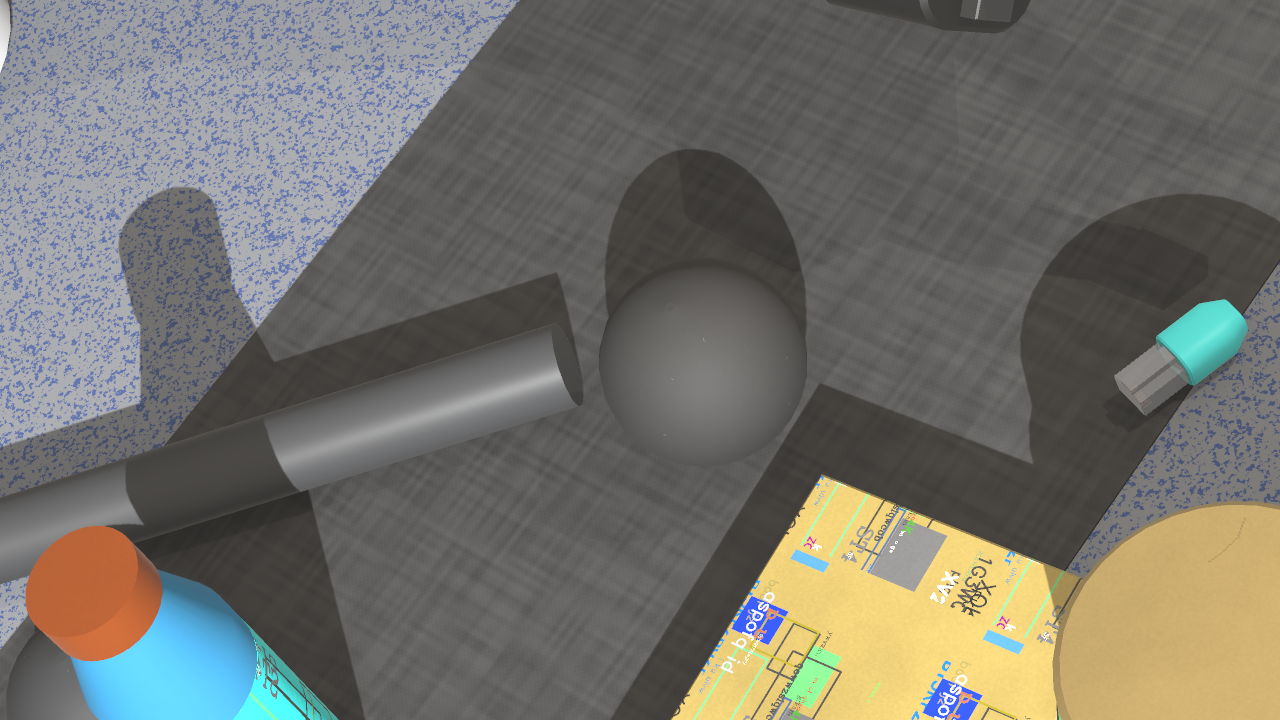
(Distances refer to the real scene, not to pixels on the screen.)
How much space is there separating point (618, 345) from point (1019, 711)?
0.505 feet

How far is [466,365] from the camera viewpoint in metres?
0.881

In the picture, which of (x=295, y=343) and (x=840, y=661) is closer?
(x=840, y=661)

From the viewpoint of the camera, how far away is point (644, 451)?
87.7cm

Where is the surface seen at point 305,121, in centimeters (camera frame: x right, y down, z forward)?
(-10.6, -7.5, 98.8)

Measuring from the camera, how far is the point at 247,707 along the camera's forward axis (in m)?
0.781

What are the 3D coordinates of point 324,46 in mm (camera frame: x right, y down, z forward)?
(-101, -101, 1003)

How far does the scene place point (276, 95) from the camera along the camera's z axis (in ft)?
3.275

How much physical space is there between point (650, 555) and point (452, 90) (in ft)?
0.621

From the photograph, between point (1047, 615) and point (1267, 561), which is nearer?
point (1267, 561)

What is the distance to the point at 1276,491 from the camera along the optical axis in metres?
0.805

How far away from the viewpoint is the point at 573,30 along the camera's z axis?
0.969 meters

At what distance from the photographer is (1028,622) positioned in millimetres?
767

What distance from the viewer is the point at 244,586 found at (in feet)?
2.949

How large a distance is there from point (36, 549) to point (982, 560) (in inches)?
11.41

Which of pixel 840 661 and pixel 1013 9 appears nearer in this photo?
pixel 840 661

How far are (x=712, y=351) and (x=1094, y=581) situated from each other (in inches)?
6.64
